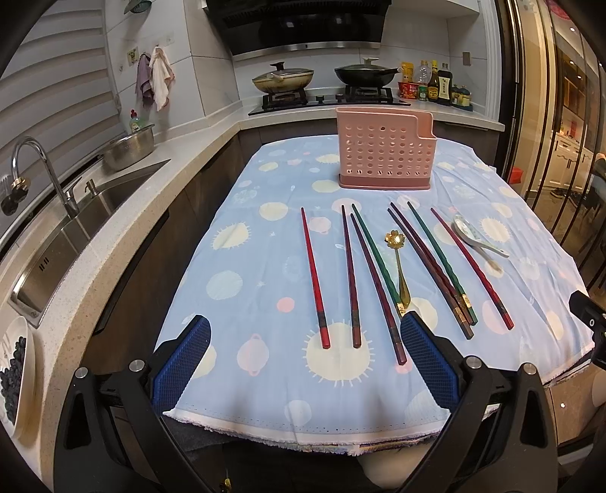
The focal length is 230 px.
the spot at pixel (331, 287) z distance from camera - 0.263 m
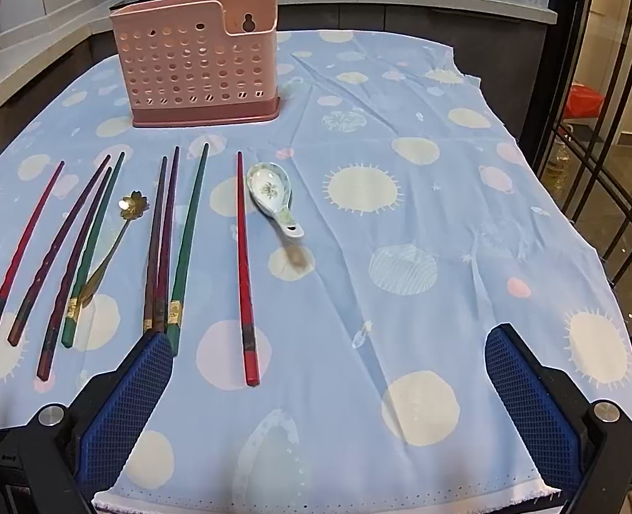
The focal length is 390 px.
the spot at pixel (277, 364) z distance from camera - 0.224 m
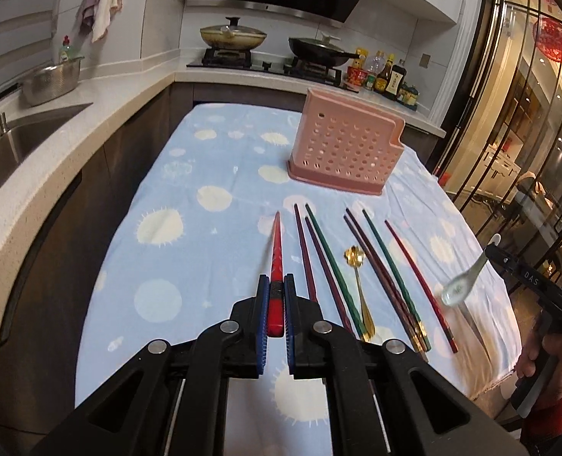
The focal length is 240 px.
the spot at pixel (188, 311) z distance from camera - 0.199 m
